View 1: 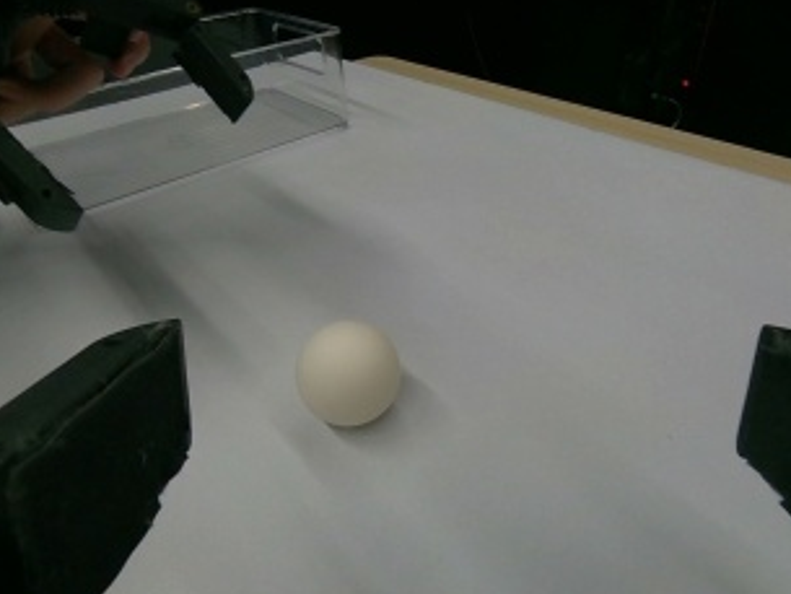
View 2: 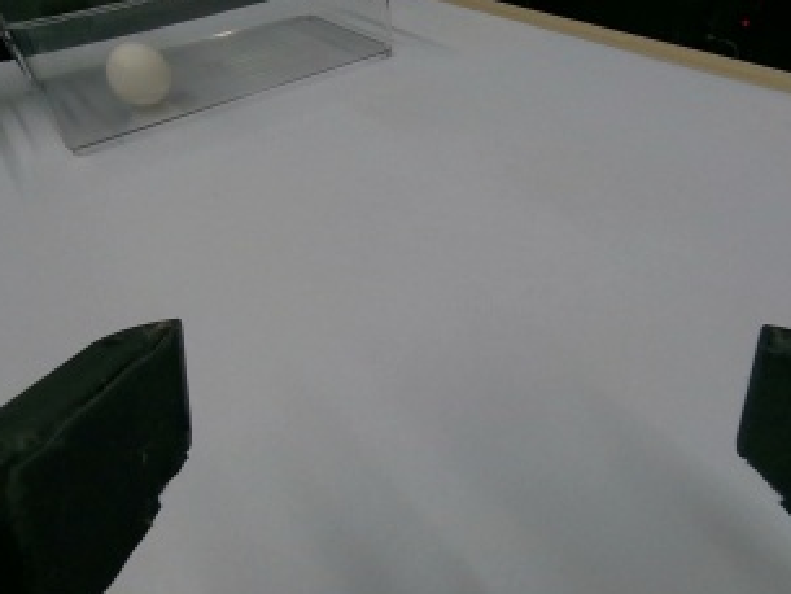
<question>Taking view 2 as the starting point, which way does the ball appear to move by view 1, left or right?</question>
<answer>right</answer>
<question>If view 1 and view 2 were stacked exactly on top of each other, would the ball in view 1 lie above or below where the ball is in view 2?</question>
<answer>below</answer>
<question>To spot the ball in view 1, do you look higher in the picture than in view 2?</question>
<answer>no</answer>
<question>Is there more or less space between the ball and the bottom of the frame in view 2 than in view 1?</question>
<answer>more</answer>
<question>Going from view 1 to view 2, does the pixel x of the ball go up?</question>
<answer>no</answer>
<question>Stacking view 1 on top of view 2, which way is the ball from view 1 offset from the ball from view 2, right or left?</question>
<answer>right</answer>
